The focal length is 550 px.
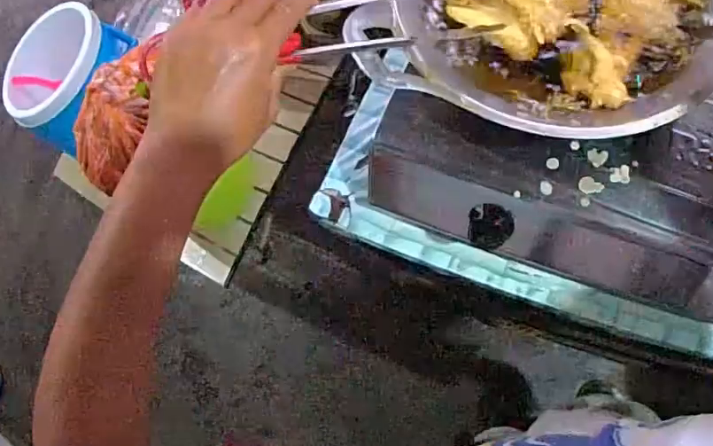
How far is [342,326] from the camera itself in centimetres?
131.8

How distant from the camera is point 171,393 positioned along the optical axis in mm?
1459

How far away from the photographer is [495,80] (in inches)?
17.27

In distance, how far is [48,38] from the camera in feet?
2.670

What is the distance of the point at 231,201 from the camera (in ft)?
3.091

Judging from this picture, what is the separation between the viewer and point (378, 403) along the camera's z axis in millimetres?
1265
